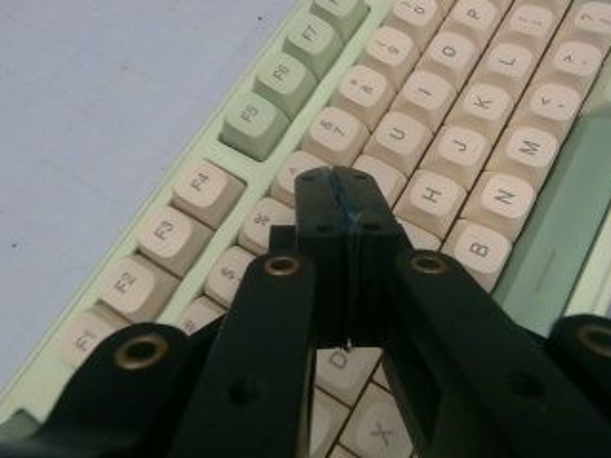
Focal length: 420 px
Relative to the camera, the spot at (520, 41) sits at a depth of 0.143m.
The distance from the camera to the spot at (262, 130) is 0.137m.
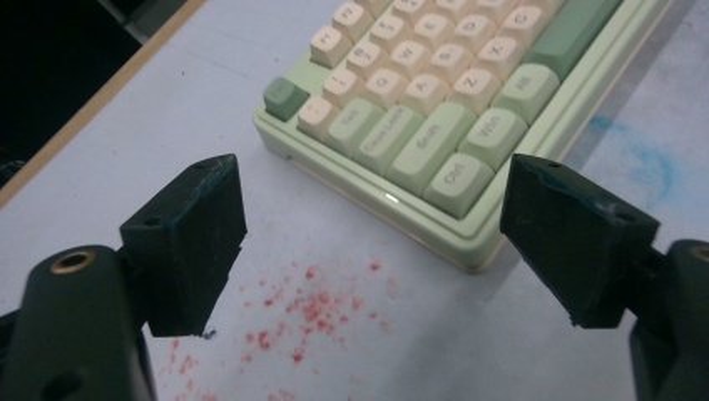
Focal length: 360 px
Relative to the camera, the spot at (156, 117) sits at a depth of 0.298m.
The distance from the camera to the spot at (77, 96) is 1.372m.
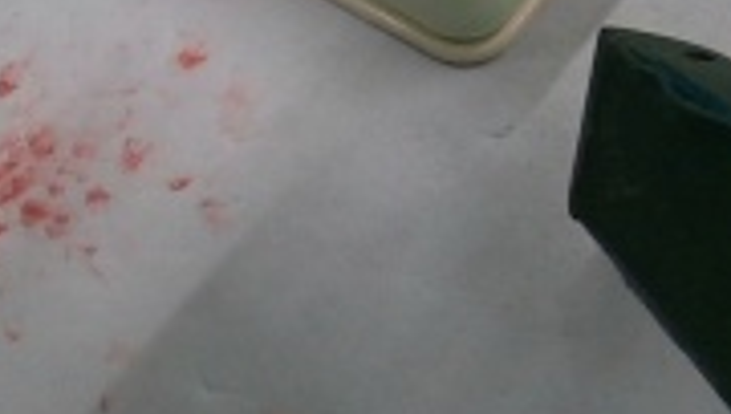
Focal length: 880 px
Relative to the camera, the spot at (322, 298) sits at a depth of 0.118m.
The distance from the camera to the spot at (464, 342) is 0.113m.
